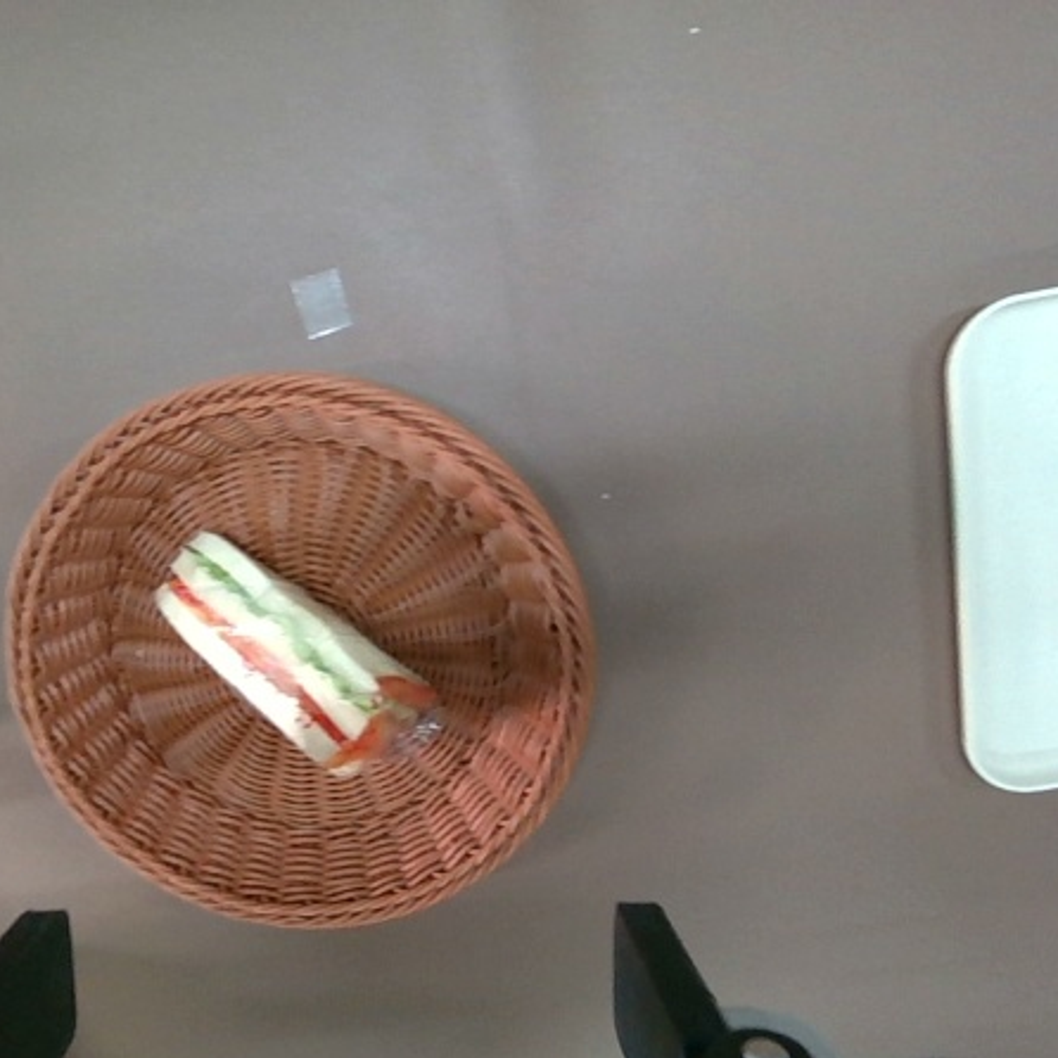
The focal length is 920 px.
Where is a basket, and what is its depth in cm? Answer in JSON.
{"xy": [115, 712], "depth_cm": 50.3}
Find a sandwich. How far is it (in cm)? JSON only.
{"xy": [300, 651], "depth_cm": 44.2}
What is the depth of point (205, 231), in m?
0.46
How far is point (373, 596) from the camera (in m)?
0.49
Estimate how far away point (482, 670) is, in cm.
48.8
